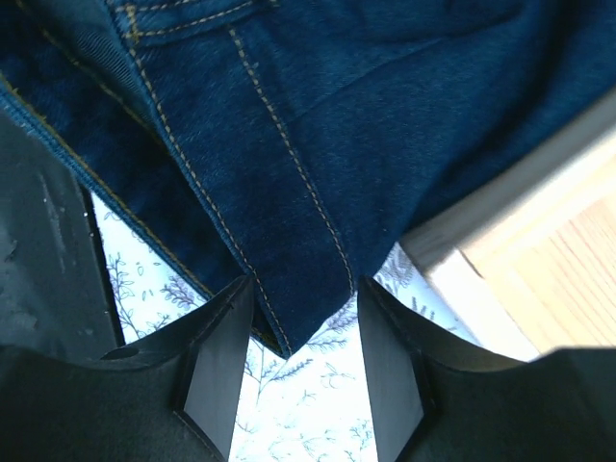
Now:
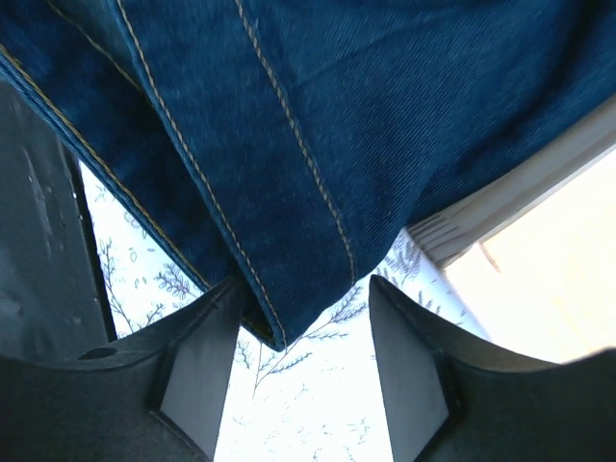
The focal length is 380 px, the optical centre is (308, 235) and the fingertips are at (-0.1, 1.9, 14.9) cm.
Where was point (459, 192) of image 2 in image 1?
[443, 204]
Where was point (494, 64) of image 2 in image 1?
[477, 86]
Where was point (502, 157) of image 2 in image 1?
[484, 167]
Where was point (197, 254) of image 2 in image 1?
[207, 274]
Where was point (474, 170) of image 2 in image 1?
[458, 182]
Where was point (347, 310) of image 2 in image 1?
[345, 317]
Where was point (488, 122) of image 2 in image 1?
[473, 138]
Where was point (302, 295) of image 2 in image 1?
[303, 305]
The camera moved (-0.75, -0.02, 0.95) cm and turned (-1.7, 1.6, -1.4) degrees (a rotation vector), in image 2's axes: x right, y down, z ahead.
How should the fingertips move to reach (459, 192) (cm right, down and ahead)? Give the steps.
Match in image 1: (443, 204)
Lens distortion: small
Without the rotation = (443, 204) rotated by (1.7, -1.6, 1.4) degrees = (432, 196)
Shift in x = 432 - 459 = -27 px
Pixels from centre = 432 - 308 = 124 px
Depth = (focal length · move right - pixels from centre · move ahead) / shift = (380 · (-0.75) - 124 · 0.95) / (-27) = (-285 - 117.8) / (-27) = -402.8 / (-27) = 14.9 cm
Right of the camera = (x - centre x) · depth / focal length = (459 - 308) · 14.9 / 380 = 5.9 cm
Down from the camera = (y - centre y) · depth / focal length = (192 - 235) · 14.9 / 380 = -1.7 cm
From the fingertips = (right, down, depth) - fingertips = (5.9, -1.7, 14.9) - (-0.1, 1.9, 14.9) = (6.0, -3.6, 0.0) cm
Between the fingers? no
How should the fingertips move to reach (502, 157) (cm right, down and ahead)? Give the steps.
Match in image 1: (484, 167)
Lens distortion: small
Without the rotation = (484, 167) rotated by (1.7, -1.6, 1.4) degrees = (474, 160)
Shift in x = 474 - 502 = -28 px
Pixels from centre = 474 - 308 = 166 px
Depth = (focal length · move right - pixels from centre · move ahead) / shift = (380 · (-0.75) - 166 · 0.95) / (-28) = (-285 - 157.7) / (-28) = -442.7 / (-28) = 15.8 cm
Right of the camera = (x - centre x) · depth / focal length = (502 - 308) · 15.8 / 380 = 8.1 cm
Down from the camera = (y - centre y) · depth / focal length = (157 - 235) · 15.8 / 380 = -3.2 cm
From the fingertips = (right, down, depth) - fingertips = (8.1, -3.2, 15.8) - (-0.1, 1.9, 14.9) = (8.2, -5.1, 0.9) cm
Between the fingers? no
